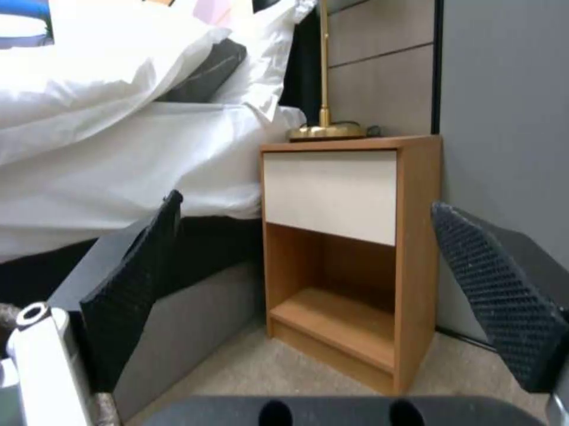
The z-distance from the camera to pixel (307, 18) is 97.0 centimetres.
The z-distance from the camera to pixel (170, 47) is 65.1 centimetres.
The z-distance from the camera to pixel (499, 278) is 8.3 centimetres.
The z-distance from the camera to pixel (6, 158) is 43.8 centimetres.
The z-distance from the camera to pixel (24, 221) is 46.9 centimetres.
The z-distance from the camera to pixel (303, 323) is 81.0 centimetres.
